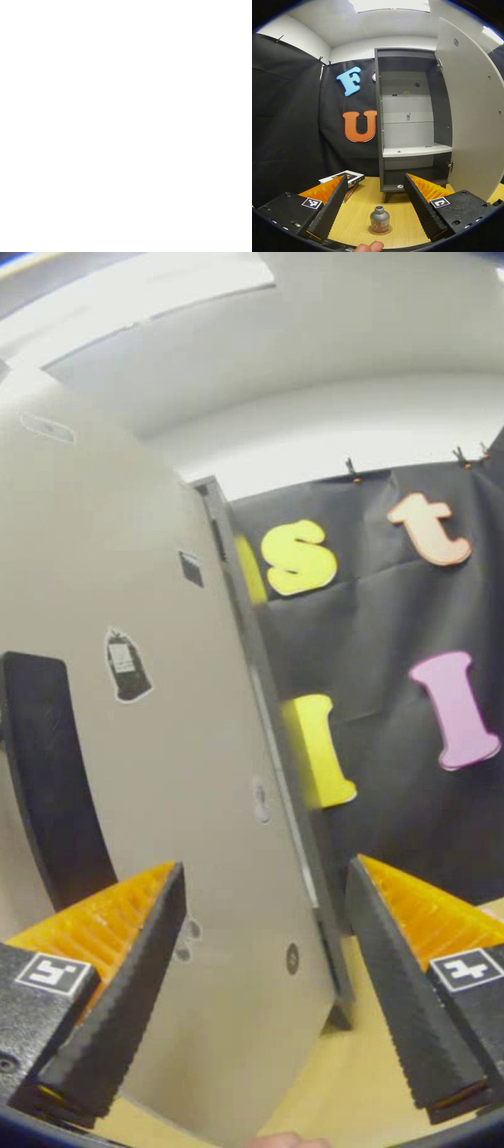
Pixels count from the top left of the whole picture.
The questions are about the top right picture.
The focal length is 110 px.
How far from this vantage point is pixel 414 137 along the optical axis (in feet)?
2.432

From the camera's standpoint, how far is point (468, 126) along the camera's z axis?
313 mm

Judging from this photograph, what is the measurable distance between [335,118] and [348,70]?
0.583m

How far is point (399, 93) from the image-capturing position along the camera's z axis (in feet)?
2.469

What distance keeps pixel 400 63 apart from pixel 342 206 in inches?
39.00

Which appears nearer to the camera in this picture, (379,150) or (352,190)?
(379,150)

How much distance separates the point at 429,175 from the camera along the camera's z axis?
0.526m

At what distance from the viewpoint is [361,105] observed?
0.974 metres

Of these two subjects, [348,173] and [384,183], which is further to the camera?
[348,173]

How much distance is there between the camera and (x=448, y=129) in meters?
0.510

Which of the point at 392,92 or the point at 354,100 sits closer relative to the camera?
the point at 392,92

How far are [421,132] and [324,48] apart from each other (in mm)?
2197

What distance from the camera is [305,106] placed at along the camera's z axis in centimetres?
80.9

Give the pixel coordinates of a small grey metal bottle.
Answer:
(379, 218)

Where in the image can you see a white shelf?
(415, 150)

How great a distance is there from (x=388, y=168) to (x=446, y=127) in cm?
45.9

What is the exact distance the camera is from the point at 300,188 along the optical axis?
0.624 m

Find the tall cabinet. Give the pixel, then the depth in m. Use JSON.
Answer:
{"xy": [412, 119], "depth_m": 0.742}

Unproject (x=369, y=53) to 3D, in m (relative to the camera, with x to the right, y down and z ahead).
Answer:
(-0.137, -1.318, 1.436)

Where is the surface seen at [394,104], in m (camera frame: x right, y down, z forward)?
(0.113, -0.169, 0.756)
